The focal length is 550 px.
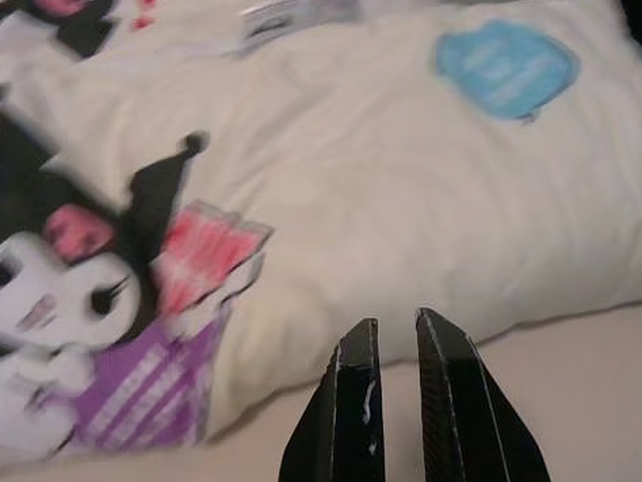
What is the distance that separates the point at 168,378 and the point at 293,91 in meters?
0.203

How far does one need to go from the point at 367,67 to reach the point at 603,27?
0.532 feet

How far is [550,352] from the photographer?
0.360m

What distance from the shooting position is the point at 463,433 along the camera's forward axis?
76 millimetres

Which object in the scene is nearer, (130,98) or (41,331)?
(41,331)

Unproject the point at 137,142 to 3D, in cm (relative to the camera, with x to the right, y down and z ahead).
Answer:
(-12.7, -6.8, 39.8)

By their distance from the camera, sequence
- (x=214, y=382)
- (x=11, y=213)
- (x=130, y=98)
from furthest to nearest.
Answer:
(x=130, y=98), (x=11, y=213), (x=214, y=382)

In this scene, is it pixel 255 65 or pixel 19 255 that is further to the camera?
pixel 255 65

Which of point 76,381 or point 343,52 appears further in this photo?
point 343,52

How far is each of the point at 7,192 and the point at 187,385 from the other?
0.583 ft

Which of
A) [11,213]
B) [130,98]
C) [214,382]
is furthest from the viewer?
[130,98]

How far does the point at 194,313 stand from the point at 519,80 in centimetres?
24.7

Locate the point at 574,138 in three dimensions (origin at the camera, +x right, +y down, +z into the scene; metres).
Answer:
(0.152, -0.061, 0.325)

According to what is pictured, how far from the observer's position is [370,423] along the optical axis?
7.8 centimetres

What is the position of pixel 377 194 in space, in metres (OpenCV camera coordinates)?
(0.034, -0.028, 0.331)

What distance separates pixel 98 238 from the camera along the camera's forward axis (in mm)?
357

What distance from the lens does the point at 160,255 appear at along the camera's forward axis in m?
0.350

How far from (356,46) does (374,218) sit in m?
0.144

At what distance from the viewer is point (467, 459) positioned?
72 mm

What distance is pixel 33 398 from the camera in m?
0.317

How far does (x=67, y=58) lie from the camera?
0.559 metres

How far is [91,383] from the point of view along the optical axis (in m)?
0.319

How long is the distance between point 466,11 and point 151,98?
0.239 metres
